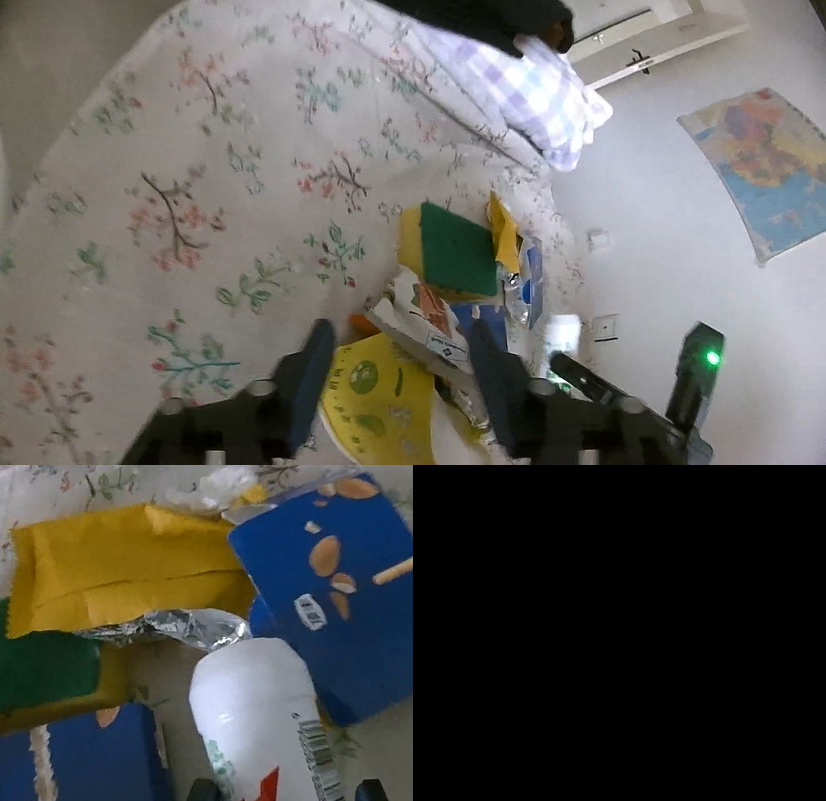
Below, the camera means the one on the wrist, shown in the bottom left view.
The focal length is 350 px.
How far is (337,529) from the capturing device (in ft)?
0.372

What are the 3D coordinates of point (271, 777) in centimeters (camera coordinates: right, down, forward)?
(1.6, 3.8, 9.1)

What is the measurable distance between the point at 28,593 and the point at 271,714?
0.329 ft

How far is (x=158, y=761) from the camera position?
0.119 meters

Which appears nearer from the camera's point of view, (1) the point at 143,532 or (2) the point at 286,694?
(2) the point at 286,694

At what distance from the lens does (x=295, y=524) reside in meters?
0.116

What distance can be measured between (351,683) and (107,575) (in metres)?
0.087

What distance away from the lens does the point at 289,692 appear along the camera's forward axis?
0.320 feet

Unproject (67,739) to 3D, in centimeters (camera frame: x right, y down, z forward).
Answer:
(-5.1, 3.5, 12.0)

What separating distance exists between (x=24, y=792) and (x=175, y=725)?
64mm

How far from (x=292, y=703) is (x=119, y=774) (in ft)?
0.197

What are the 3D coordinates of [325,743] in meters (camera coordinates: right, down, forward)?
(0.033, 0.031, 0.095)

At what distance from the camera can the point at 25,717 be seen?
136 mm

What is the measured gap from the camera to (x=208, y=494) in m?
0.163

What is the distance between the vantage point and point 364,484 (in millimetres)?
117

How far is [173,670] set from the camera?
0.143 meters

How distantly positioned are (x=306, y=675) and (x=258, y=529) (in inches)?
1.97

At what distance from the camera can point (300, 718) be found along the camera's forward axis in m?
0.096

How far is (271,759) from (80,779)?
6.6 centimetres

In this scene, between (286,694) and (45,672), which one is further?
(45,672)
